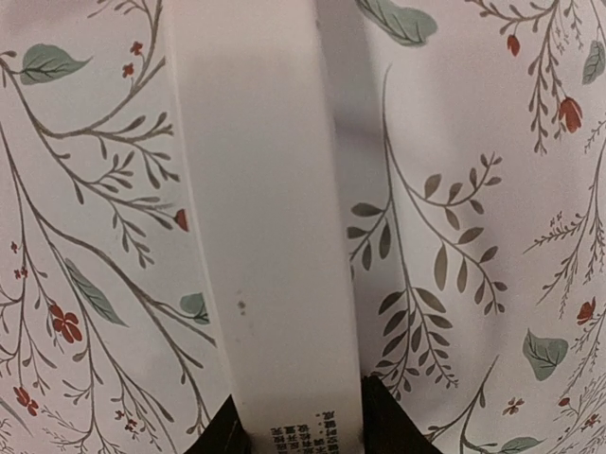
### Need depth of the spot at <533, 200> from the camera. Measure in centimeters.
8.2 centimeters.

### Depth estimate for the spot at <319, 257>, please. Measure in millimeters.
57 millimeters.

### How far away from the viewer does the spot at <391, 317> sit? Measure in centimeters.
8.9 centimeters.

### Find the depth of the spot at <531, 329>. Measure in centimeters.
9.3 centimeters.

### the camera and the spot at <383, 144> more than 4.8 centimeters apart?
Yes.

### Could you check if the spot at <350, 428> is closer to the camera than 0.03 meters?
No.

